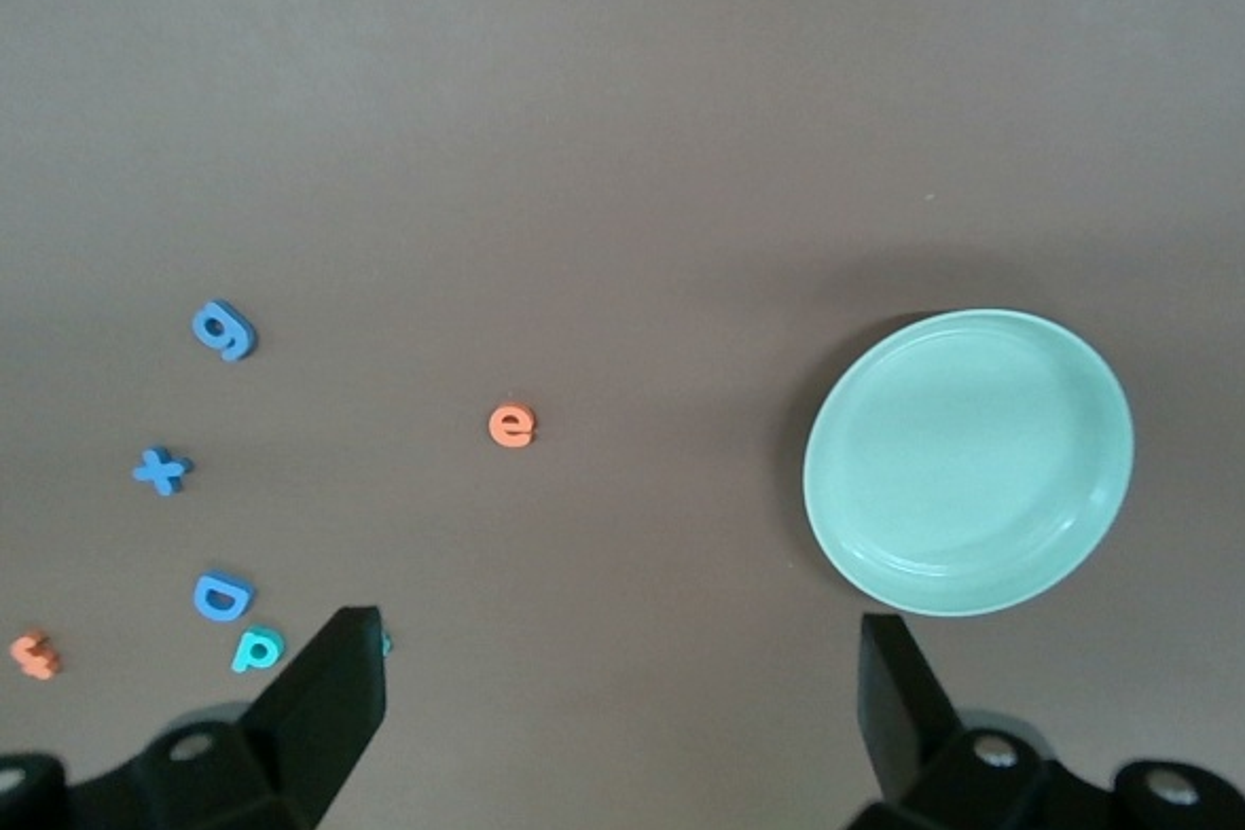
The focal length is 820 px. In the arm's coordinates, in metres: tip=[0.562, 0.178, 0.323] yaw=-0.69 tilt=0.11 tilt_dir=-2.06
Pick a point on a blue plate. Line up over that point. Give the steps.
Blue plate: pixel (970, 452)
Spot straight below the gripper: (645, 312)
Gap right in the picture ~ 0.198 m
Gap up in the picture ~ -0.091 m
Picture right, in the arm's axes = (cos(yaw), sin(yaw)) = (cos(-0.69), sin(-0.69)) = (0.771, -0.637)
Picture up, in the arm's axes = (-sin(yaw), cos(yaw)) = (0.637, 0.771)
Move = gap right * picture right + gap up * picture up = 0.198 * (0.771, -0.637) + (-0.091) * (0.637, 0.771) = (0.095, -0.196) m
Target = tip + move = (0.562, 0.178) + (0.095, -0.196) = (0.657, -0.018) m
Distance to move = sqrt(0.095**2 + (-0.196)**2) = 0.218 m
Lined up already (within 0.02 m)? 0.218 >= 0.02, so no
